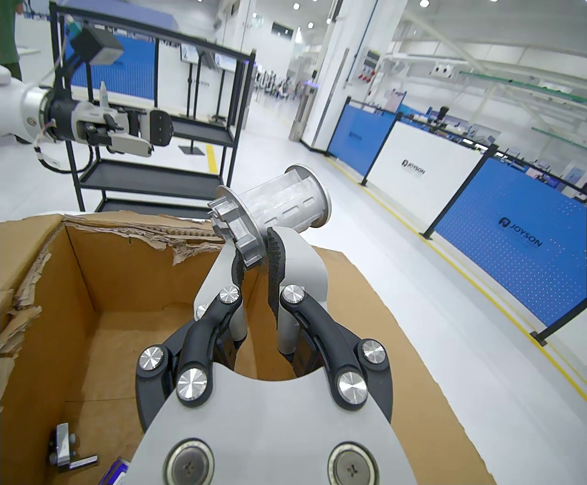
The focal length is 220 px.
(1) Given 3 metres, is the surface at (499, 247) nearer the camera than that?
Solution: yes
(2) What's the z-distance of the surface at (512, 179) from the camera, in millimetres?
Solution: about 1916 millimetres
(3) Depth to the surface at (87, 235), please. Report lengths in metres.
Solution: about 0.227 metres
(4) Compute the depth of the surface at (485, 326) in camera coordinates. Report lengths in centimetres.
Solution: about 159.1 centimetres
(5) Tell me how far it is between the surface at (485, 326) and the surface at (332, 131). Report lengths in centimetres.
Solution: about 399.5 centimetres
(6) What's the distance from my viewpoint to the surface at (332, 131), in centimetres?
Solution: about 433.1 centimetres
